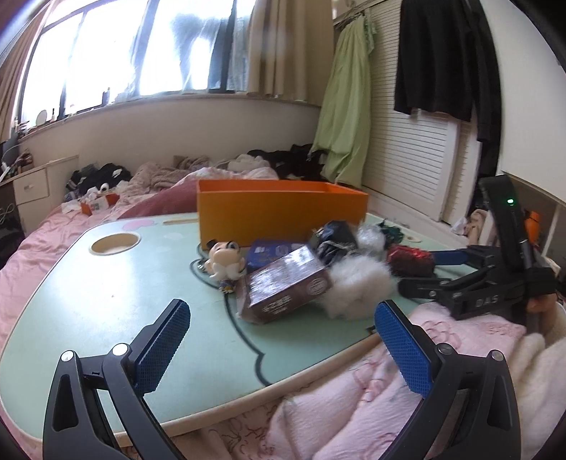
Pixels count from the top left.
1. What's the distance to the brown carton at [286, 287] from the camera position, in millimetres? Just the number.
140
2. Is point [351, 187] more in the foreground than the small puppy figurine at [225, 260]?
no
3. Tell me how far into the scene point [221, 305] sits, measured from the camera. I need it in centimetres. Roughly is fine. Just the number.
16
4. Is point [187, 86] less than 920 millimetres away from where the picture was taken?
no
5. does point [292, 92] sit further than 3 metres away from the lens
no
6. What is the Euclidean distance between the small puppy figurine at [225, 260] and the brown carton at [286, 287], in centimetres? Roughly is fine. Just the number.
6
